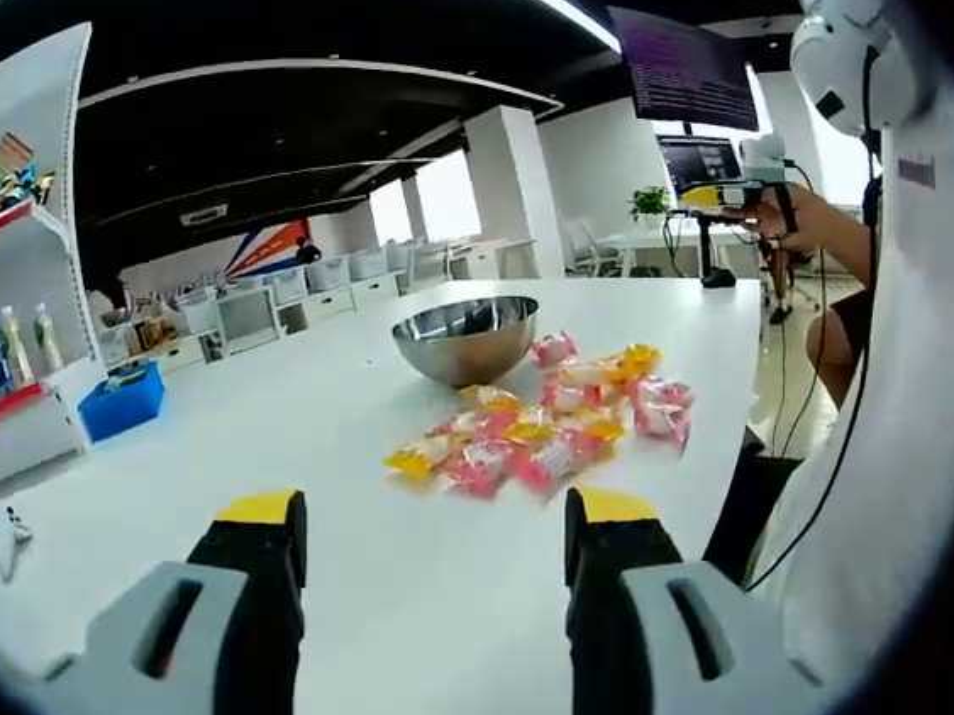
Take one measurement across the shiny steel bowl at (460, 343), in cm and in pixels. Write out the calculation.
Real size ≈ 16.1 cm
Edges: (402, 354), (534, 332)
Apparent size = sqrt((534 - 402)^2 + (354 - 332)^2) = 134 px
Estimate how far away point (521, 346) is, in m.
0.415
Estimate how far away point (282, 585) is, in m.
0.061
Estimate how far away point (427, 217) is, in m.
5.707
